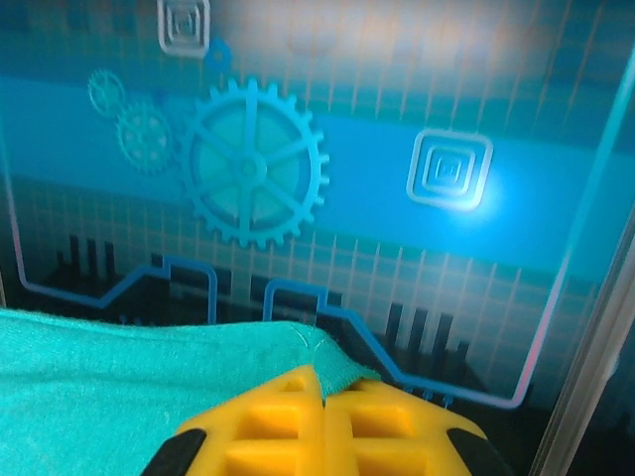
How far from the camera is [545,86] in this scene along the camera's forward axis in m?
0.533

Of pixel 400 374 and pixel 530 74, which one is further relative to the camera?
pixel 400 374

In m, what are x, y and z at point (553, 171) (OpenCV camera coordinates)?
(0.340, -0.103, 0.560)

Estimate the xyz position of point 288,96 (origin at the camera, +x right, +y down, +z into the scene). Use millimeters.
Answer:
(-49, -233, 621)

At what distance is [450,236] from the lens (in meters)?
0.624

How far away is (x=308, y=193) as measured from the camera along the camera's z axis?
661 mm

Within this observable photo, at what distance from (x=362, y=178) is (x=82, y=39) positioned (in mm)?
548

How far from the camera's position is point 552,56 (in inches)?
20.51

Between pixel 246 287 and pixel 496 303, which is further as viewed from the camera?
pixel 246 287

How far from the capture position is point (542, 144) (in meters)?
0.554

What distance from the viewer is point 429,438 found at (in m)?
0.060

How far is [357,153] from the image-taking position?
0.621m

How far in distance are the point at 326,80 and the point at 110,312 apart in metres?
0.662

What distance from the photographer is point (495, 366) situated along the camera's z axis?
668 millimetres

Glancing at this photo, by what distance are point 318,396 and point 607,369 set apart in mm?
690

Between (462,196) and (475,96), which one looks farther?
(462,196)

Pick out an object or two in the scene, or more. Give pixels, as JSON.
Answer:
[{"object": "t-shirt", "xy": [129, 382]}]

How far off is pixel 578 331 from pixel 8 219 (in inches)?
44.36
